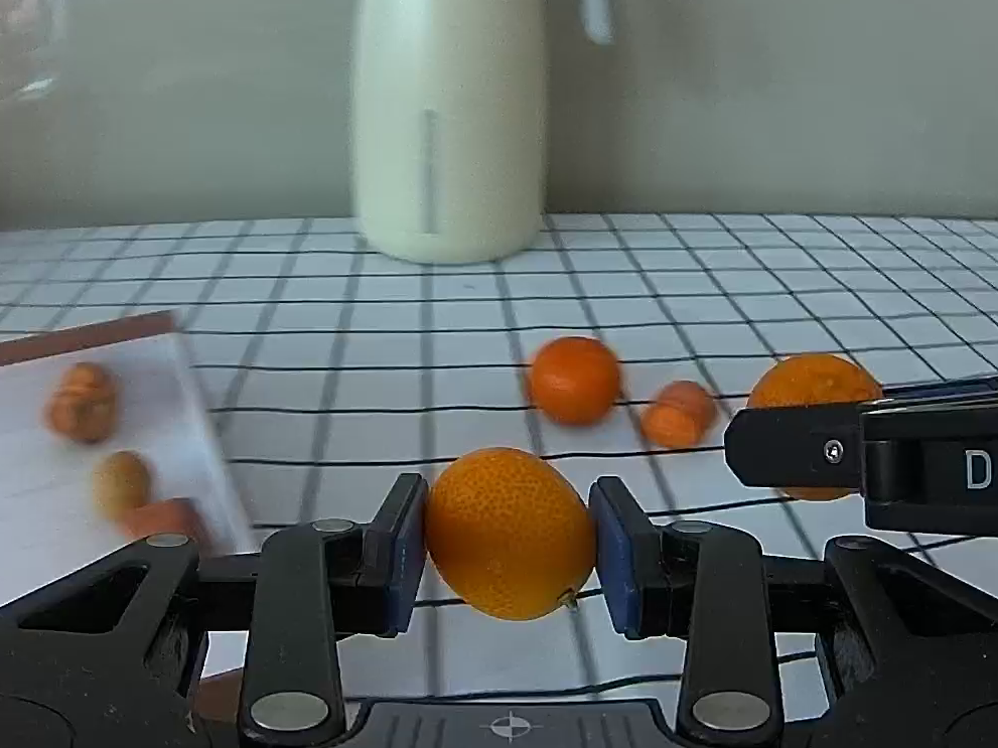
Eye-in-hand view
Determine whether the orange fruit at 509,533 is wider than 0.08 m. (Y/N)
N
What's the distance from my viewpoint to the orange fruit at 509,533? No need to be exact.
Roughly 13 cm
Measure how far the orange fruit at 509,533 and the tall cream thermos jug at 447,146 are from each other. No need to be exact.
Roughly 36 cm
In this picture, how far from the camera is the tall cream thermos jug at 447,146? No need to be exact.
Roughly 46 cm
